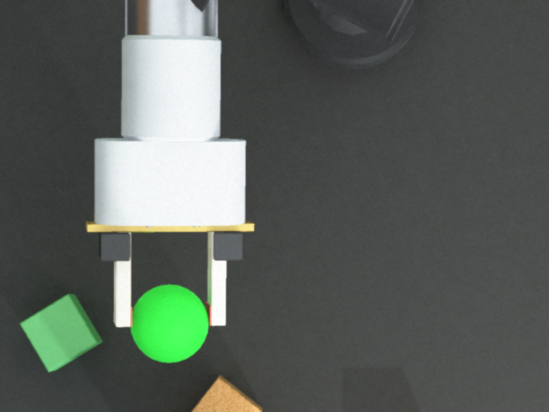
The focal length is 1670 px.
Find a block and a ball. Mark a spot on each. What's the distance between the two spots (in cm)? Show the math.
Block: at (61, 332), depth ≈ 130.0 cm
Ball: at (169, 324), depth ≈ 119.0 cm
Difference across the image ≈ 9.2 cm
Depth difference = 130.0 - 119.0 = 11.0 cm
Distance = sqrt(difference across the image^2 + depth difference^2) = sqrt(9.2^2 + 11.0^2) = 14.3 cm
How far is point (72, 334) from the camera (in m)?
1.30
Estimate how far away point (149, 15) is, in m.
1.17
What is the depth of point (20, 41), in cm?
136.0
